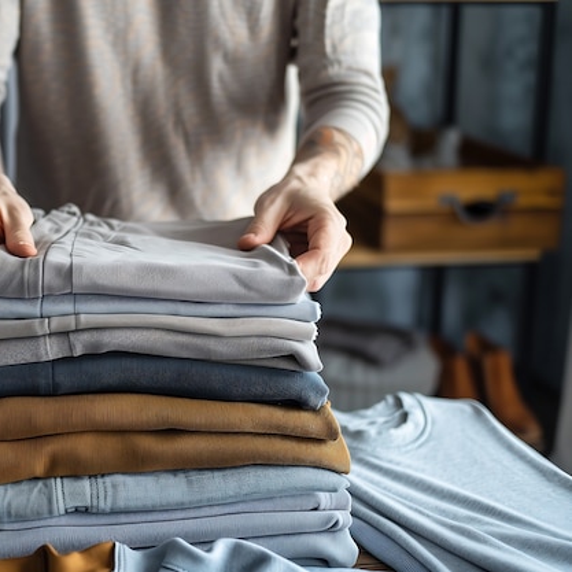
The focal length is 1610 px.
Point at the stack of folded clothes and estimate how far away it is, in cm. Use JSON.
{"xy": [154, 397], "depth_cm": 139.8}
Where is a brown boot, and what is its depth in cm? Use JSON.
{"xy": [502, 388], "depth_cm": 335.8}
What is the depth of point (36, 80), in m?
2.047
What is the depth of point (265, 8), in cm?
196.1
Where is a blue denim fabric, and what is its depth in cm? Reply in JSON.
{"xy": [151, 490], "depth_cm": 139.1}
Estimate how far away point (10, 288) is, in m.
1.383
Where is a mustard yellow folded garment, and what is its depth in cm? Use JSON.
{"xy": [148, 416], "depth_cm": 138.6}
